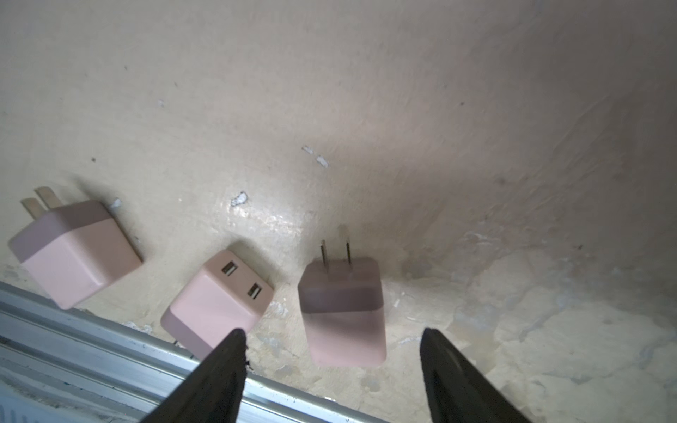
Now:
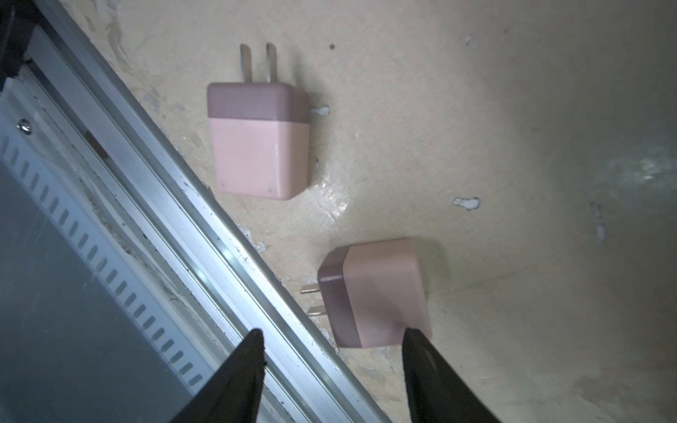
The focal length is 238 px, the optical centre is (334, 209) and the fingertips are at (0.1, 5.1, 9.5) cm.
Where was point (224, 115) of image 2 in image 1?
[29, 255]
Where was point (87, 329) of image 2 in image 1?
out of view
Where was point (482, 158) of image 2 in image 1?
[224, 164]
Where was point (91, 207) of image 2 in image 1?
[12, 388]
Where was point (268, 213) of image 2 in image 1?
[134, 298]
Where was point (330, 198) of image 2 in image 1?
[164, 258]
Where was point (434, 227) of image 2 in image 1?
[235, 229]
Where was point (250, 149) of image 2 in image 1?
[59, 265]
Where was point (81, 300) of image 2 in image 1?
out of view
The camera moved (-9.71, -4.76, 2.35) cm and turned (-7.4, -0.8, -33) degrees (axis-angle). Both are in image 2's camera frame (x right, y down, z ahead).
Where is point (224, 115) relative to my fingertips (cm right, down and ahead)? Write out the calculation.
Match in image 1: (29, 255)
Lens distortion: small
Corrected for the turn = (29, 255) rotated by (7.4, 0.8, 33) degrees = (61, 51)
Shift in x = 61 − 224 = -163 px
Pixels from centre = 61 − 334 = -273 px
Depth = (focal length × move right − pixels from centre × move ahead) / shift = (238 × (-9.71) − (-273) × 2.35) / (-163) = (-2310.98 − (-641.55)) / (-163) = -1669.43 / (-163) = 10.2 cm
Right of the camera ≈ -4.7 cm
Down from the camera ≈ -3.8 cm
From the fingertips = (right, down, depth) − fingertips = (-4.7, -3.8, 10.2) − (0.1, 5.1, 9.5) = (-4.8, -8.9, 0.7) cm
Between the fingers? no
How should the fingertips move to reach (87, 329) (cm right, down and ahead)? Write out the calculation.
Match in image 1: out of view, so can't triangulate
Estimated depth ≈ 20.7 cm
Right of the camera ≈ -21.6 cm
Down from the camera ≈ 9.8 cm
From the fingertips = (right, down, depth) − fingertips = (-21.6, 9.8, 20.7) − (0.1, 5.1, 9.5) = (-21.7, 4.7, 11.2) cm
Between the fingers? no
